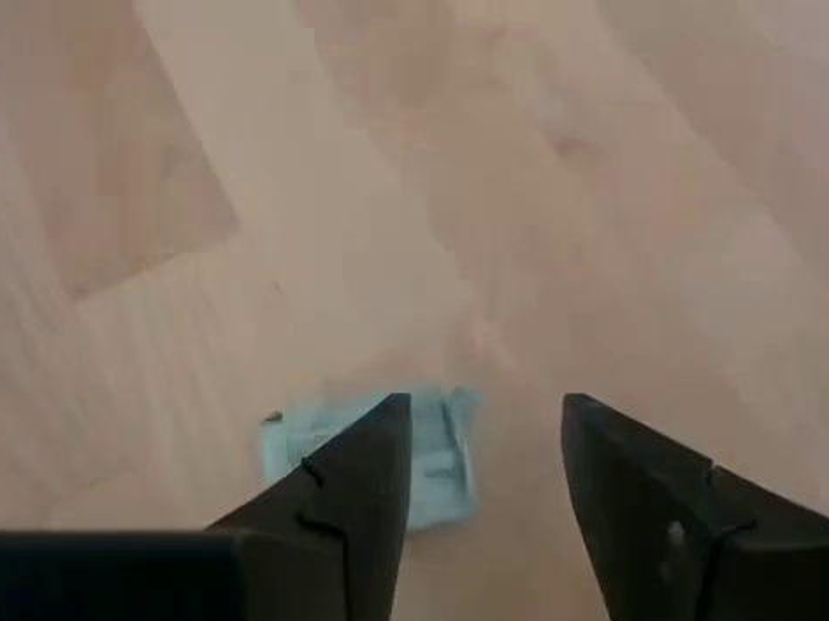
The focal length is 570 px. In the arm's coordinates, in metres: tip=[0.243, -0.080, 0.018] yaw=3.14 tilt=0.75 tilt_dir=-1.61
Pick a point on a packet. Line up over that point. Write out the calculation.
Packet: pixel (439, 463)
Spot straight below the gripper: (465, 446)
Gap right in the picture ~ -0.007 m
Gap up in the picture ~ -0.004 m
Picture right, in the arm's axes = (cos(yaw), sin(yaw)) = (cos(3.14), sin(3.14)) = (-1.000, 0.002)
Picture up, in the arm's axes = (-sin(yaw), cos(yaw)) = (-0.002, -1.000)
Move = gap right * picture right + gap up * picture up = -0.007 * (-1.000, 0.002) + (-0.004) * (-0.002, -1.000) = (0.007, 0.004) m
New position = tip + move = (0.243, -0.080) + (0.007, 0.004) = (0.250, -0.076) m
Distance to move = sqrt(0.007**2 + 0.004**2) = 0.008 m
Lined up to begin with (within 0.02 m)? 0.008 < 0.02, so yes
